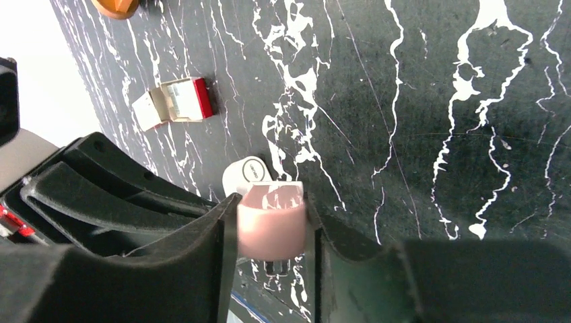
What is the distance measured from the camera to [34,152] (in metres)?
0.157

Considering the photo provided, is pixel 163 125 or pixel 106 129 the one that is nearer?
pixel 163 125

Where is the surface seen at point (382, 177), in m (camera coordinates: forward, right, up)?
(0.170, 0.056, -0.008)

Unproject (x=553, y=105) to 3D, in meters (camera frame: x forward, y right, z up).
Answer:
(0.106, 0.098, 0.021)

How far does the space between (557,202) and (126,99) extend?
488 millimetres

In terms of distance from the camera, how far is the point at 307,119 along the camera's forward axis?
19.5cm

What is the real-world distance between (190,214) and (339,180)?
96 mm

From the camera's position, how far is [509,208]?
0.423ft

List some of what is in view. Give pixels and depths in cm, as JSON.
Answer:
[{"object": "small open red-and-white box", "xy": [175, 101], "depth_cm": 30.5}]

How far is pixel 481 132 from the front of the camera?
0.125 metres

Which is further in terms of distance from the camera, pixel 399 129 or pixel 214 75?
pixel 214 75

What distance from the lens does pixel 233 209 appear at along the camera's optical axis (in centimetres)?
12.4

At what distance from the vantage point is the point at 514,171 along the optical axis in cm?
12.2

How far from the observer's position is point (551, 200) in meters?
0.117

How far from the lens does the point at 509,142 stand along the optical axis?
120 millimetres

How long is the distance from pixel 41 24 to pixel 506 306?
779 mm

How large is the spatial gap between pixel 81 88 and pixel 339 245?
0.732m

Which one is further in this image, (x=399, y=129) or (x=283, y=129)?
(x=283, y=129)
